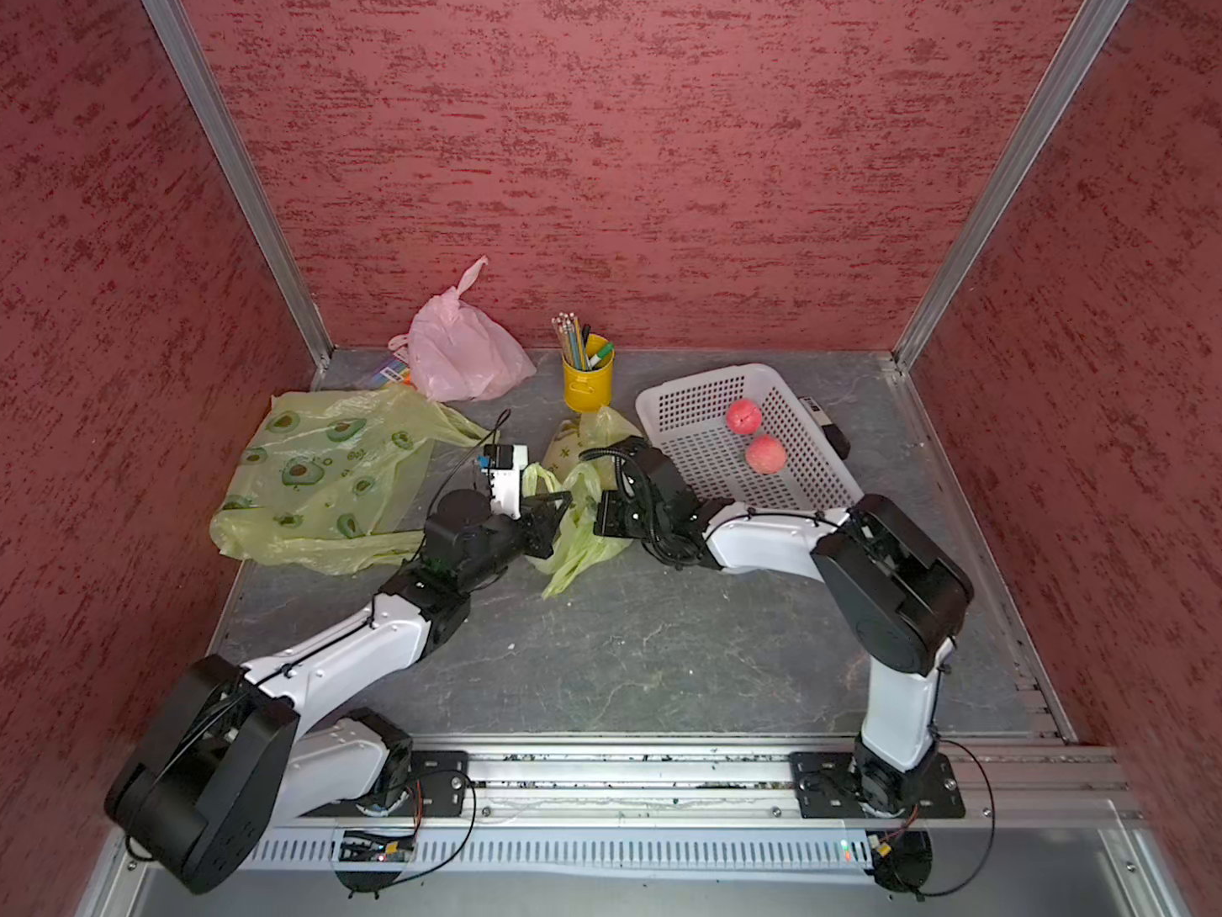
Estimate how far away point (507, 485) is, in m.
0.747
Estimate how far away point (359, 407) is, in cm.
105.4
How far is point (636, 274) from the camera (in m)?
1.116
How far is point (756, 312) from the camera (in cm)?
117.8
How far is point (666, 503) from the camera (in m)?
0.753
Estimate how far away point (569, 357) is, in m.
1.065
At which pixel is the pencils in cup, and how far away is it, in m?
(585, 350), 1.101 m
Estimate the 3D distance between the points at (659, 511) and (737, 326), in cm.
58.3
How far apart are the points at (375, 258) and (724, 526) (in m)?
0.789
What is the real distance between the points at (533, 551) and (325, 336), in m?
0.747
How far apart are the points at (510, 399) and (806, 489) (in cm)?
55.2
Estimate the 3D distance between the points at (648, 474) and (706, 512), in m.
0.087
